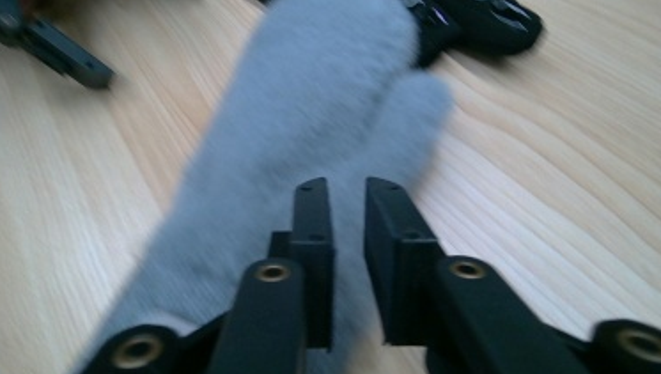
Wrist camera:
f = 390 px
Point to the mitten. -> x=319, y=84
